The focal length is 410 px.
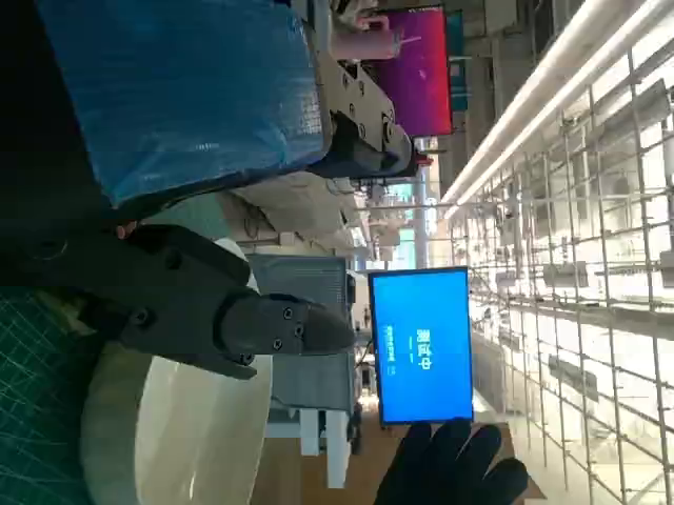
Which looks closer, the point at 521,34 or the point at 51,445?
the point at 51,445

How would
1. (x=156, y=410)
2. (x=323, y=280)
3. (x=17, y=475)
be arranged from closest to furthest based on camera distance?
1. (x=17, y=475)
2. (x=156, y=410)
3. (x=323, y=280)

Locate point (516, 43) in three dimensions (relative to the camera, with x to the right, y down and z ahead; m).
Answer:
(2.029, -2.374, 4.587)

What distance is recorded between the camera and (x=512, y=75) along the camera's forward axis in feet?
15.04

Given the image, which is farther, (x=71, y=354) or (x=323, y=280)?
(x=323, y=280)

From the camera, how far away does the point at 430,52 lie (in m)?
1.75

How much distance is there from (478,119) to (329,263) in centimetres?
436.0

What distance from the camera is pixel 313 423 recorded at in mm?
1369

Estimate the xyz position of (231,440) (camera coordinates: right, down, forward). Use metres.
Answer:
(-0.104, 0.185, 0.409)

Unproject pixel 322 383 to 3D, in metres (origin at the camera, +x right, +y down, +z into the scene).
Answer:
(-0.036, 0.365, 1.173)

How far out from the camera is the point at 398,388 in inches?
59.45

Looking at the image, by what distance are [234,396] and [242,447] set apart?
0.05 meters

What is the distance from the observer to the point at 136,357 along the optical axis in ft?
0.78

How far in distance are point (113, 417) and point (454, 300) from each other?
1.39m

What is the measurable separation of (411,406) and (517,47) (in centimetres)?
457.3

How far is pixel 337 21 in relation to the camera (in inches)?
60.38

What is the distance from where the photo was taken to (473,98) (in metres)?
4.87

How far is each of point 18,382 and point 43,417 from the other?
2.6cm

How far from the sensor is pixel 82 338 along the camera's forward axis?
246 millimetres

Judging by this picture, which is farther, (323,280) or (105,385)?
(323,280)

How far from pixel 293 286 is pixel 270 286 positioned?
0.07m

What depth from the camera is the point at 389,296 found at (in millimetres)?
1510

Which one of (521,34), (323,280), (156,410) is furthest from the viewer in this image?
(521,34)
